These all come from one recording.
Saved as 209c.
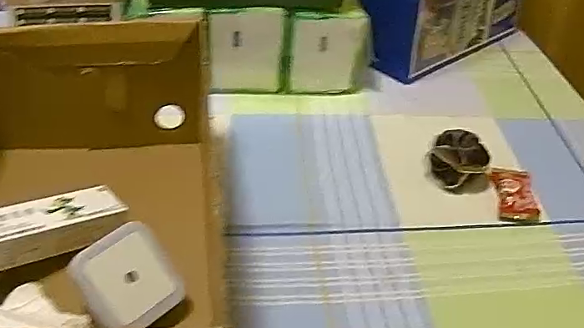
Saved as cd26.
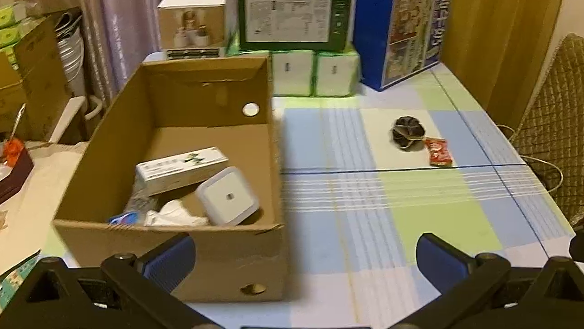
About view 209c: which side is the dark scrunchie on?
right
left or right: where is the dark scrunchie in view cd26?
right
